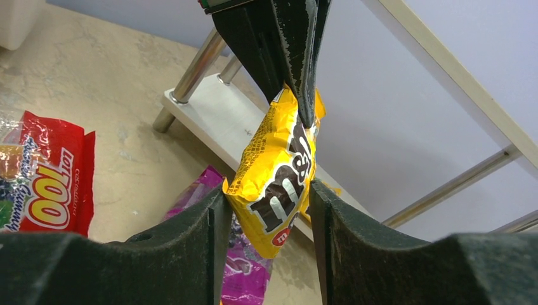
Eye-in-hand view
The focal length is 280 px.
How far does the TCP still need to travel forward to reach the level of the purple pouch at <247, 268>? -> 0.6 inches.
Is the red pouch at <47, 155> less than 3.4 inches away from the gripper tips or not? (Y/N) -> N.
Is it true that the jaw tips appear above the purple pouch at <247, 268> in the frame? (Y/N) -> Y.
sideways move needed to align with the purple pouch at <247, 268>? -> Left: 1.1 inches.
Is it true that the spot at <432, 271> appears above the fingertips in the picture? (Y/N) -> N.
